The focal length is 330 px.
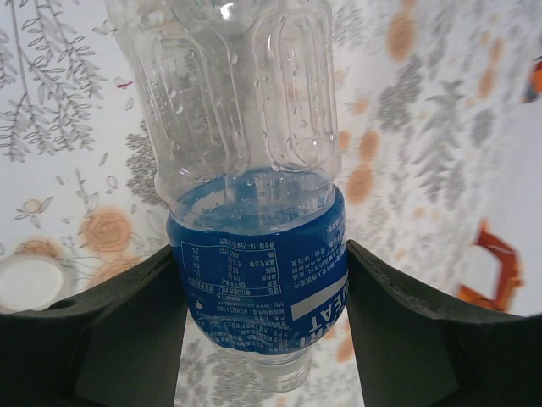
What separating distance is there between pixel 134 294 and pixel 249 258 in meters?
0.032

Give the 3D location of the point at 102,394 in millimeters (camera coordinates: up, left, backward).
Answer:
(-41, 36, -71)

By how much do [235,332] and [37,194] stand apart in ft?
0.497

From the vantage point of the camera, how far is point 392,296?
8.4 centimetres

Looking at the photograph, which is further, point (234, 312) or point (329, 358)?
point (329, 358)

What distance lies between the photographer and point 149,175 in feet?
0.721

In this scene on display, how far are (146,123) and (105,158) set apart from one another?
33 mm

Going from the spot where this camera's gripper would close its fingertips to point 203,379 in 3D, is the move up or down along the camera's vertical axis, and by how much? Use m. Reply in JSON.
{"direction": "down", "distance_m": 0.140}

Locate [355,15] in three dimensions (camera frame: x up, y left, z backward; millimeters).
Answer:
(158, -70, -280)

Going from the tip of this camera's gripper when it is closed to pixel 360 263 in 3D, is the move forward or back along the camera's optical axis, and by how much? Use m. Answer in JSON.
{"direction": "back", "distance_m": 0.036}

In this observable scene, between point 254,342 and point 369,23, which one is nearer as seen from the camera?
point 254,342

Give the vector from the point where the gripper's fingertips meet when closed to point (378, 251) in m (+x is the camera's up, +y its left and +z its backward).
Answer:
(-0.040, -0.130, -0.251)

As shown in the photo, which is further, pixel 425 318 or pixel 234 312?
pixel 234 312

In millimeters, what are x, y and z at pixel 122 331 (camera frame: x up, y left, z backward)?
(-29, 33, -73)

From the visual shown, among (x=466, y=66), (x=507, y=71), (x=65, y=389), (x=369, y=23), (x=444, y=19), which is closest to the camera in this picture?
(x=65, y=389)

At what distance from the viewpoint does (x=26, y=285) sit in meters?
0.196

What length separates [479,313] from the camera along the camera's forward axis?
0.067 metres

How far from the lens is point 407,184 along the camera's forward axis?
1.294 ft

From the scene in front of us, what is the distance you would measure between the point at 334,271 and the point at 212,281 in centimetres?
4.0

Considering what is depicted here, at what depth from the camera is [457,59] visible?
1.257ft

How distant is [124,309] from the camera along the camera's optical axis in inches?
2.95

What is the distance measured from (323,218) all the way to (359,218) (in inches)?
10.55

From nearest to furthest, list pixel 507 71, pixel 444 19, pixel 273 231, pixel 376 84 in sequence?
pixel 273 231 → pixel 376 84 → pixel 444 19 → pixel 507 71

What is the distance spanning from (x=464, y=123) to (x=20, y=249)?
481 mm

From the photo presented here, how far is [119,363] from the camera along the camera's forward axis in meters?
0.073

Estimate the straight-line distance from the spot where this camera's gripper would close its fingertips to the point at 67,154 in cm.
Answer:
13.1

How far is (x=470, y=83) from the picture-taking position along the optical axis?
0.413 metres
